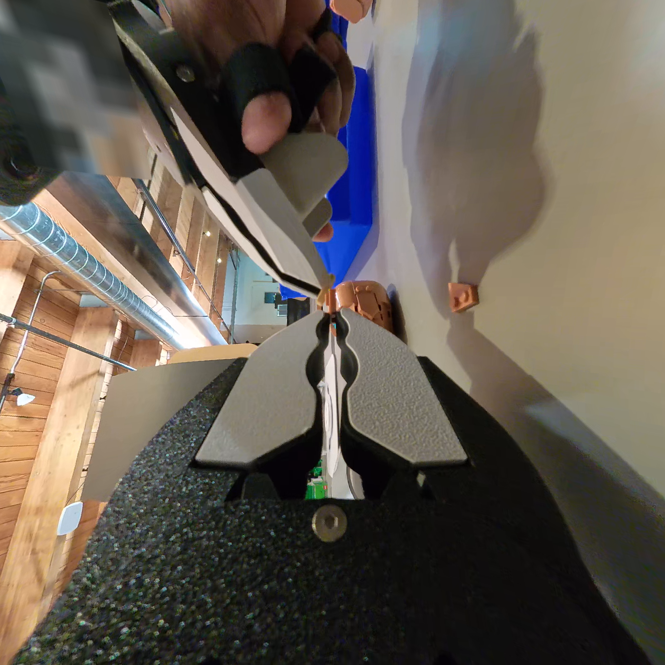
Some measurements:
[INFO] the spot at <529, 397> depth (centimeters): 9.5
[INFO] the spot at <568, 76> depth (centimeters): 8.2
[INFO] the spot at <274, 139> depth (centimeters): 11.1
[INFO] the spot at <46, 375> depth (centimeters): 298.4
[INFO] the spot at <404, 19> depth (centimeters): 20.8
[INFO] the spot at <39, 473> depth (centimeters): 279.2
